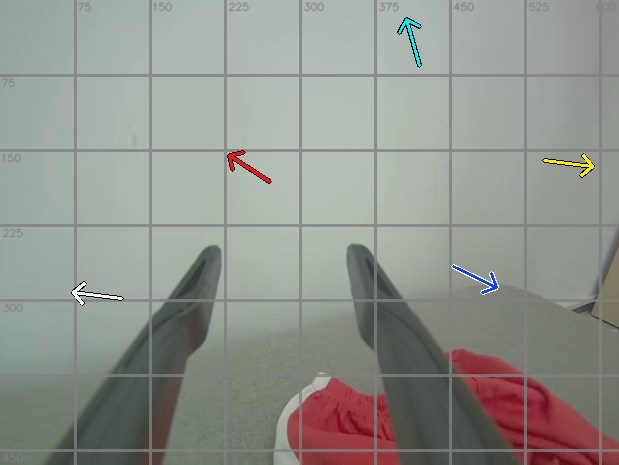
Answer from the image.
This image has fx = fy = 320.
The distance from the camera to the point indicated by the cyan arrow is twenty inches.
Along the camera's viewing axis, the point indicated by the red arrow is eighteen inches out.
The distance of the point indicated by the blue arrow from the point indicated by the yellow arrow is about twenty-two inches.
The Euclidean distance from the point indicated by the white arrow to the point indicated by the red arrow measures twelve inches.
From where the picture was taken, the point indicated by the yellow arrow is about thirty-five inches away.
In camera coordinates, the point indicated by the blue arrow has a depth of twenty-five inches.
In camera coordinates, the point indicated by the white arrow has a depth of sixteen inches.
